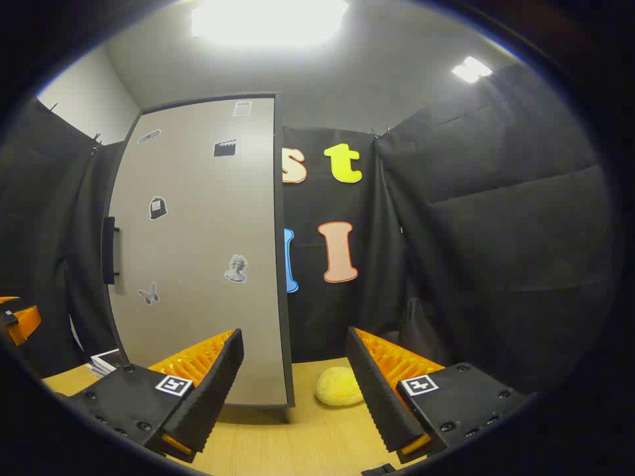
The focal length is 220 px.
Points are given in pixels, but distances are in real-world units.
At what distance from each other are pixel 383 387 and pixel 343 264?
3.054 ft

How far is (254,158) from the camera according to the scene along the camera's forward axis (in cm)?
35.8

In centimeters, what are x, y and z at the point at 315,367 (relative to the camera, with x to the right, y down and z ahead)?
(0.5, 50.6, 59.7)

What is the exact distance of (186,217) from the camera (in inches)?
12.56

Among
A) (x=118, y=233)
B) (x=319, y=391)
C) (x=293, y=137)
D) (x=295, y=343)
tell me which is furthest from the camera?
(x=293, y=137)

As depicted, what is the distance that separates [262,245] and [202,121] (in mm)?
347

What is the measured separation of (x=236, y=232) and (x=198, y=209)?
87mm

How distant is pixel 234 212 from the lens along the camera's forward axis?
1.115 ft

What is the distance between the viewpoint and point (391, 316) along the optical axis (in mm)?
827

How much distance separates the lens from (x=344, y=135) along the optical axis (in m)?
1.123

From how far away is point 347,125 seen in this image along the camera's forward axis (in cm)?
119.3

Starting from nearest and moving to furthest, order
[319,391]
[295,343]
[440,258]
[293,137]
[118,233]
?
[118,233], [319,391], [440,258], [295,343], [293,137]

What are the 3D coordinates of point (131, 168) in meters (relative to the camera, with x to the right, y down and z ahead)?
(-0.392, -0.177, 0.293)

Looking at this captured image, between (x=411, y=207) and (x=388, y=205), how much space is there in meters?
0.133

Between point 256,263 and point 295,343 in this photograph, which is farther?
point 295,343

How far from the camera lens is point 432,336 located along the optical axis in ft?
1.994

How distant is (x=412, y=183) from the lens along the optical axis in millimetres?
751

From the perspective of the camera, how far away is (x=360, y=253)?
0.991m

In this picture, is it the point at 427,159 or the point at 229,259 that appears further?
the point at 427,159

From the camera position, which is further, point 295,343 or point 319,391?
point 295,343

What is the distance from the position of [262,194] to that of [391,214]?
652 mm

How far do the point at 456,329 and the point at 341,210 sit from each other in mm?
791

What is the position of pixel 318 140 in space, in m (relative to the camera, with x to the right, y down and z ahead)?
(0.018, -0.632, 1.087)
